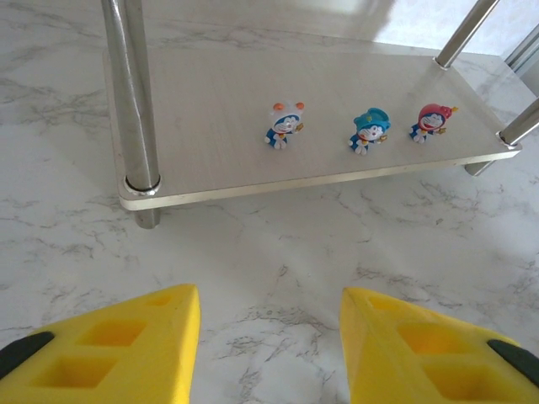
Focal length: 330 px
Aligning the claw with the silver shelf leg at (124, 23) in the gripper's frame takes 7.1 cm left and 7.0 cm up.
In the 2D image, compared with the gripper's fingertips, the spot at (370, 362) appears lower.
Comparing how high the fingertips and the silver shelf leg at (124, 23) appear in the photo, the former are lower.
